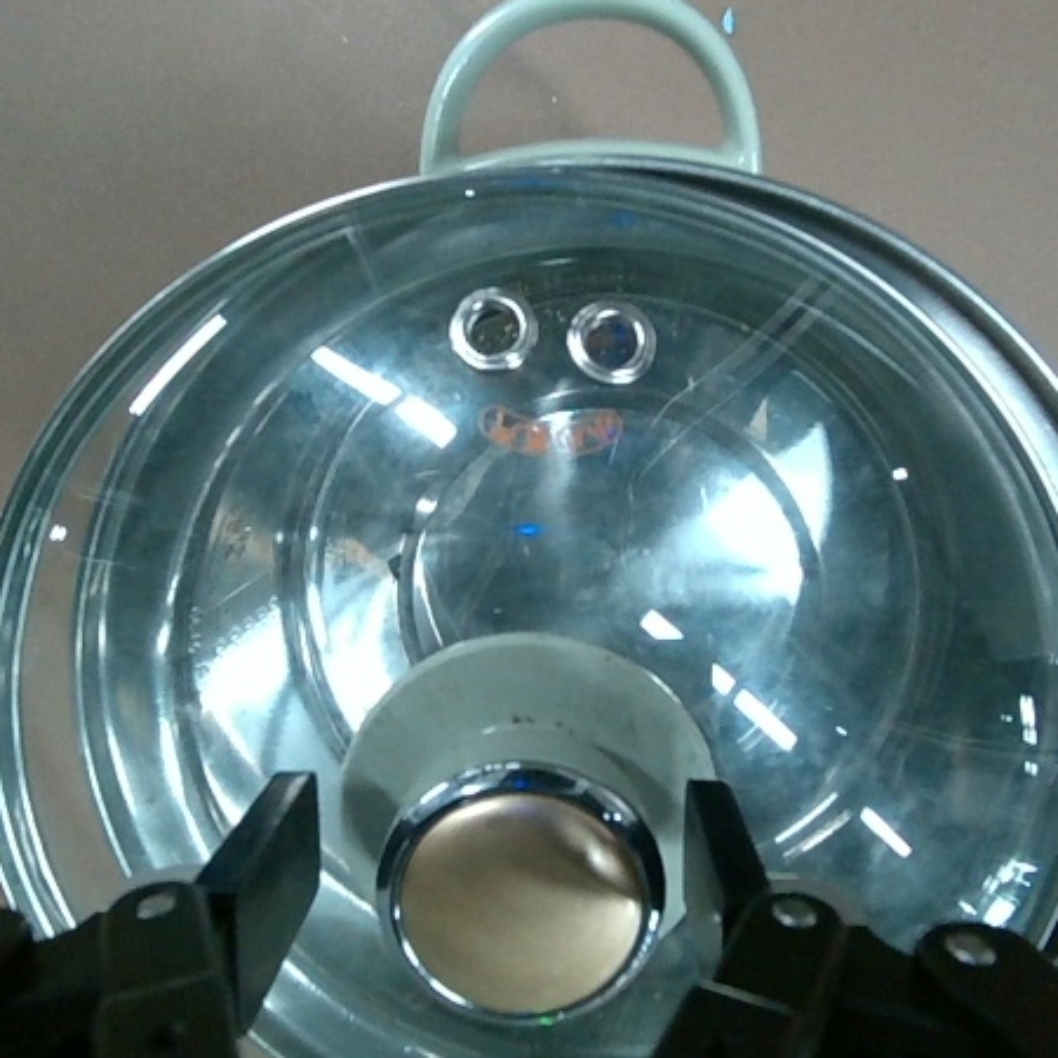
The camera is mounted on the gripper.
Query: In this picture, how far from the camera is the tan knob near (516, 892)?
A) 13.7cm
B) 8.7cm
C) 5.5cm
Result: A
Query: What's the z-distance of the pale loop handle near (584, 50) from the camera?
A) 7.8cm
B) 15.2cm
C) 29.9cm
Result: C
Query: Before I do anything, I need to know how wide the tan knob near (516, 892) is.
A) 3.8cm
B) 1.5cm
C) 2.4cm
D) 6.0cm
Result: A
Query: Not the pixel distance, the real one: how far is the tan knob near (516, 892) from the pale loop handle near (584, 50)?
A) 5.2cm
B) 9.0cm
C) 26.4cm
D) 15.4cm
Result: C
